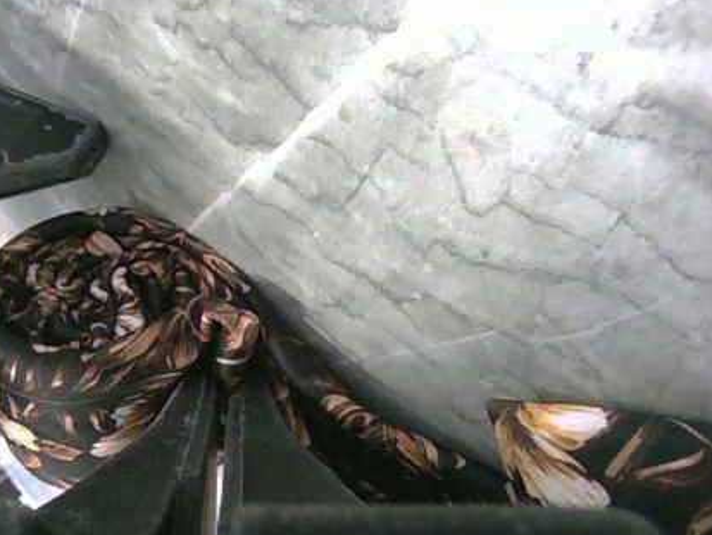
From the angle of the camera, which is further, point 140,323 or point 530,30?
point 140,323

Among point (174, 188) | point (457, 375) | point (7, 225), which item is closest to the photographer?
point (457, 375)

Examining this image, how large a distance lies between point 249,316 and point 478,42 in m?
0.069

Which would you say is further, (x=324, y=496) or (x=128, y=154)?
(x=128, y=154)

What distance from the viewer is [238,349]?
0.126 m

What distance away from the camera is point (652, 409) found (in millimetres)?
86

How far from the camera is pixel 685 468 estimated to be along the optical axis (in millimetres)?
80

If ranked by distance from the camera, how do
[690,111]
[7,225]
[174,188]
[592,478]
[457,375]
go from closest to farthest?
[690,111] < [592,478] < [457,375] < [174,188] < [7,225]

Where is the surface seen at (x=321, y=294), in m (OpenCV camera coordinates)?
(-0.006, 0.004, 0.119)

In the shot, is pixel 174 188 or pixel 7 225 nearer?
pixel 174 188

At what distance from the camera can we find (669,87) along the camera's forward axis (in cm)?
6.4

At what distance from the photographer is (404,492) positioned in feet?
0.375

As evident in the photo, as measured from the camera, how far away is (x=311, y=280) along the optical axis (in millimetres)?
119

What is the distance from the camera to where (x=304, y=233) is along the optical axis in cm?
11.3

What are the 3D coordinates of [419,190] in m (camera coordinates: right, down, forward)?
(0.007, -0.009, 0.090)

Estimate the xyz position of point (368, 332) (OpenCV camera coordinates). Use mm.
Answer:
(1, 10, 116)

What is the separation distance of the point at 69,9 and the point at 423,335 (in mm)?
80

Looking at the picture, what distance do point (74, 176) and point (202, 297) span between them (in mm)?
34

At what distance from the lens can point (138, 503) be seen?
7.5 cm

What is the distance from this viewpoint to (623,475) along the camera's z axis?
8.4 centimetres

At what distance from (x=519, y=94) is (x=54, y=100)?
108 mm

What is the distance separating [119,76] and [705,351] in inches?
3.77
